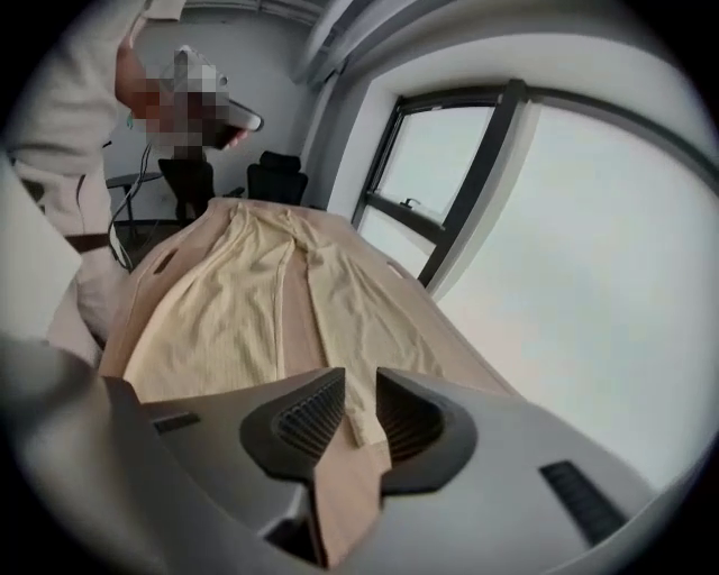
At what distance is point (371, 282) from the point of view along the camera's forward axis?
46.0 cm

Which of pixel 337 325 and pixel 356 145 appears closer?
pixel 337 325

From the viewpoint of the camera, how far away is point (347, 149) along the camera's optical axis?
1.054 metres

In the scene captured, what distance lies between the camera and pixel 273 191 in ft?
3.947

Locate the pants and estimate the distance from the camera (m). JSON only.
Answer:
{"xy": [224, 315], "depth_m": 0.221}

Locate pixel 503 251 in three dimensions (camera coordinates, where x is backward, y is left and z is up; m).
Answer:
(-0.572, -0.600, 0.142)

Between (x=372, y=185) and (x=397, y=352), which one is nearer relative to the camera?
(x=397, y=352)

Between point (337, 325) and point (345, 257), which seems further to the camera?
point (345, 257)

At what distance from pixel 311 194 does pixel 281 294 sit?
65.68 inches

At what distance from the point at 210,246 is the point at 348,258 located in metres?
0.396

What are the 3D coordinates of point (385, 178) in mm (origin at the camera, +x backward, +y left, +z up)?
(-1215, -208, 860)

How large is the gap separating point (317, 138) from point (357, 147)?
0.649 meters

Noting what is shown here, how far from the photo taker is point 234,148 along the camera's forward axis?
1.252 meters

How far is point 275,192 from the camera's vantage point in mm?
1216

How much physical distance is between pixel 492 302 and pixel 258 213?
1.019m

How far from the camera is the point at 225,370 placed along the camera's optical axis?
0.162 meters

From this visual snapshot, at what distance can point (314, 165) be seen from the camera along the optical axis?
1.498m

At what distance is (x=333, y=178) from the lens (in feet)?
3.922
